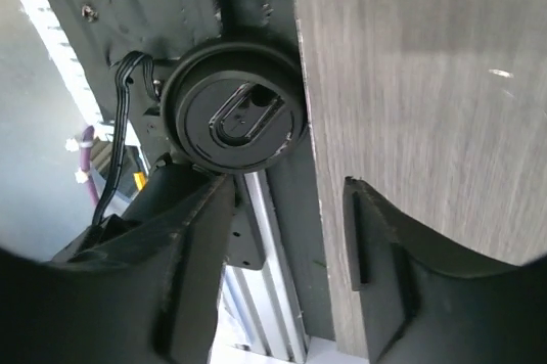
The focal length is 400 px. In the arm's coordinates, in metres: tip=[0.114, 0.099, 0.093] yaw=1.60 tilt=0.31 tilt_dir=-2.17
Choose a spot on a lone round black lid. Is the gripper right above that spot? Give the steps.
Lone round black lid: at (235, 108)
Going straight down, the gripper lands at: (331, 75)
Error right in the picture: about -0.051 m
Error up in the picture: about -0.022 m
Picture right, in the arm's axes = (cos(yaw), sin(yaw)) = (cos(1.60), sin(1.60)) = (-0.029, 1.000)
Picture up, in the arm's axes = (-sin(yaw), cos(yaw)) = (-1.000, -0.029)
Move = error right * picture right + error up * picture up = -0.051 * (-0.029, 1.000) + (-0.022) * (-1.000, -0.029) = (0.023, -0.050) m
Target = tip + move = (0.114, 0.099) + (0.023, -0.050) = (0.137, 0.049) m
Distance to move = sqrt(0.023^2 + (-0.050)^2) = 0.055 m
Lined up (within 0.02 m)? 0.055 >= 0.02, so no
